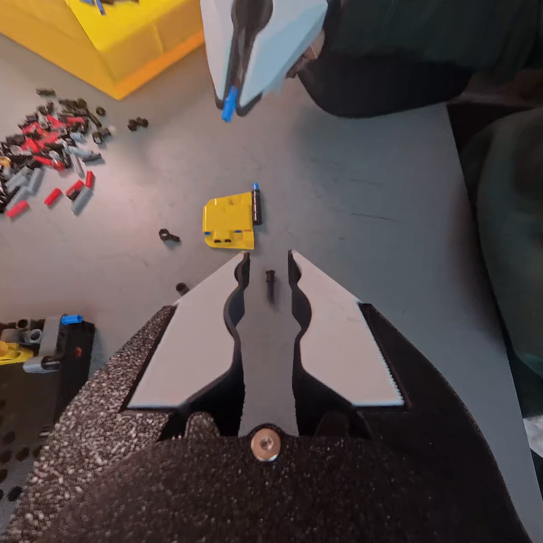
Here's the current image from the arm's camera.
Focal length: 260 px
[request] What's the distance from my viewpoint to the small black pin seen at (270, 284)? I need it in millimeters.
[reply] Somewhere near 188mm.
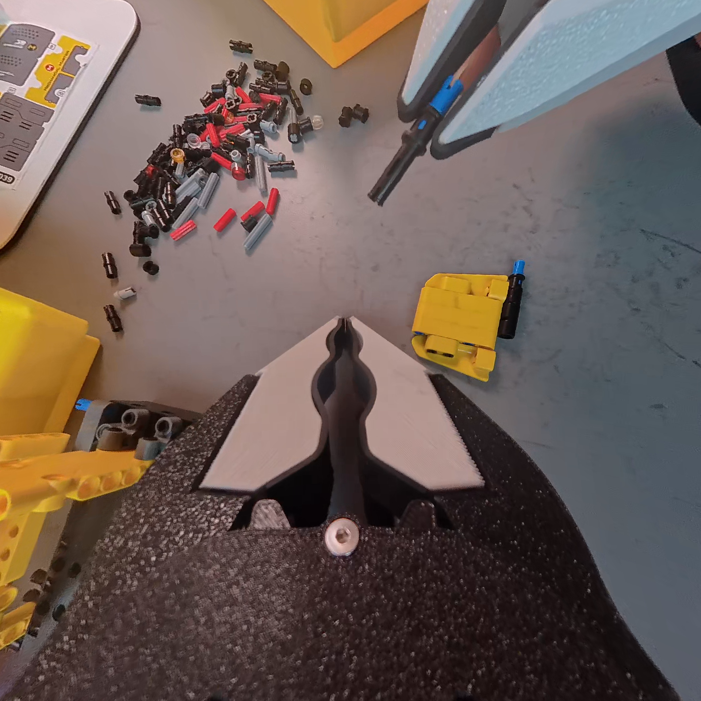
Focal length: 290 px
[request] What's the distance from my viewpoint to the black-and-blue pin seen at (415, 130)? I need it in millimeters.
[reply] Somewhere near 72mm.
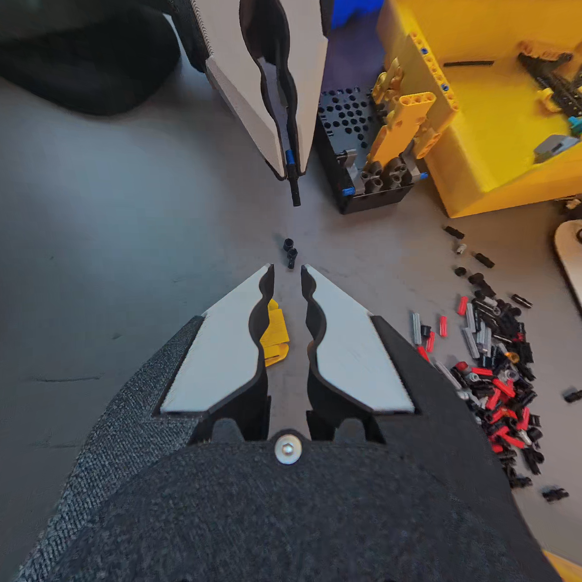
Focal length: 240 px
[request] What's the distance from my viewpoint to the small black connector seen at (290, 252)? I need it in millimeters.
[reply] Somewhere near 188mm.
